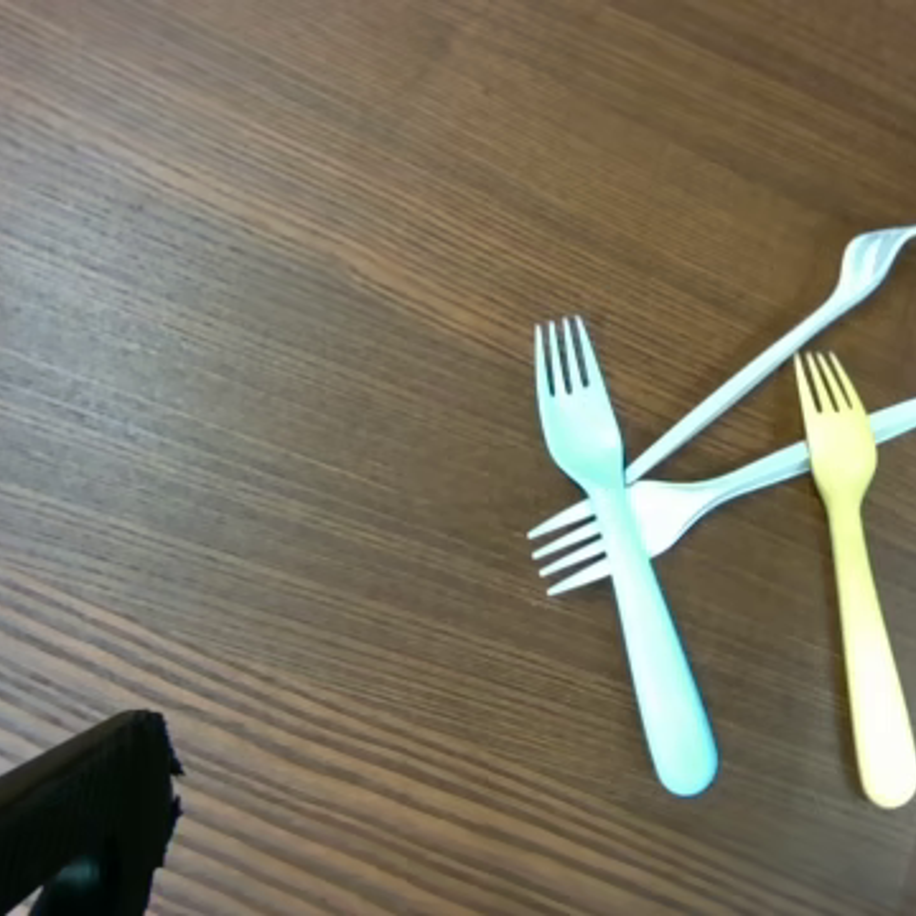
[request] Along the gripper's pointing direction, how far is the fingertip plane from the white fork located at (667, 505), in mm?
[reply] 168mm
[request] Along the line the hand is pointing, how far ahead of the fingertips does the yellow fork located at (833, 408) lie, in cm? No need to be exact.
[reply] 20cm
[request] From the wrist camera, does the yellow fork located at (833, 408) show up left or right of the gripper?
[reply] Right
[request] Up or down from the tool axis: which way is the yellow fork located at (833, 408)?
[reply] Down
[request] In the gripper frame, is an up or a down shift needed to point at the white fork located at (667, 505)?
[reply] Down
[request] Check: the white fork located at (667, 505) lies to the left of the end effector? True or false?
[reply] False
